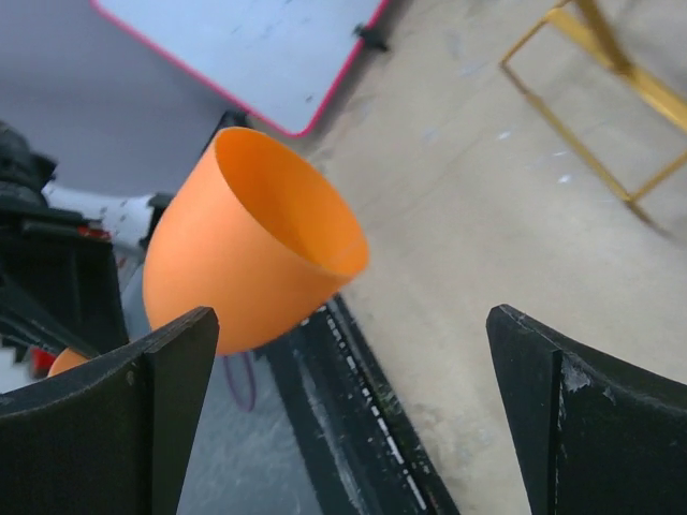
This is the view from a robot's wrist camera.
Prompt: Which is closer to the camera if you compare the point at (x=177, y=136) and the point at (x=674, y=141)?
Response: point at (x=674, y=141)

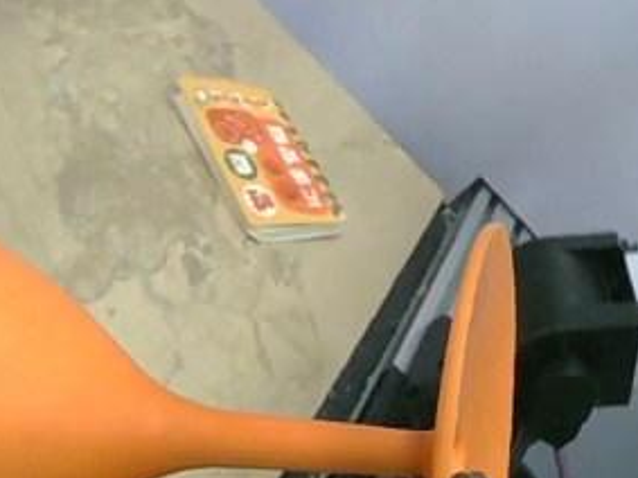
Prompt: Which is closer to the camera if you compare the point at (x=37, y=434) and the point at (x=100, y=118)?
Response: point at (x=37, y=434)

